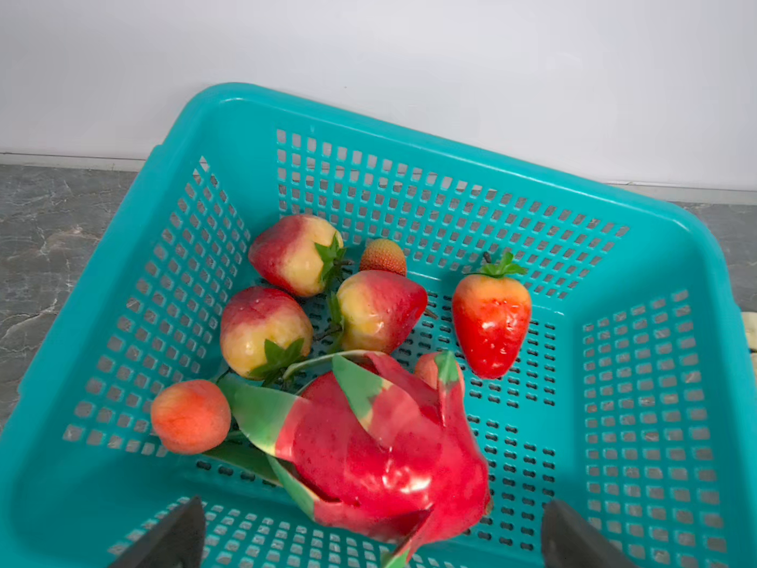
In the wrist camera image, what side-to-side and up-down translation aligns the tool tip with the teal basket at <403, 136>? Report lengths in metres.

right 0.029, up 0.081

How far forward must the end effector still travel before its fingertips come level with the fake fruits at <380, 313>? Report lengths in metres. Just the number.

0.154

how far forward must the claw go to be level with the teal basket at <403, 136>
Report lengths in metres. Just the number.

0.197

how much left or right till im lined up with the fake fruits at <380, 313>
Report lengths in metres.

right 0.014

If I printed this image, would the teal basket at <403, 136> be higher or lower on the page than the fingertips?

higher

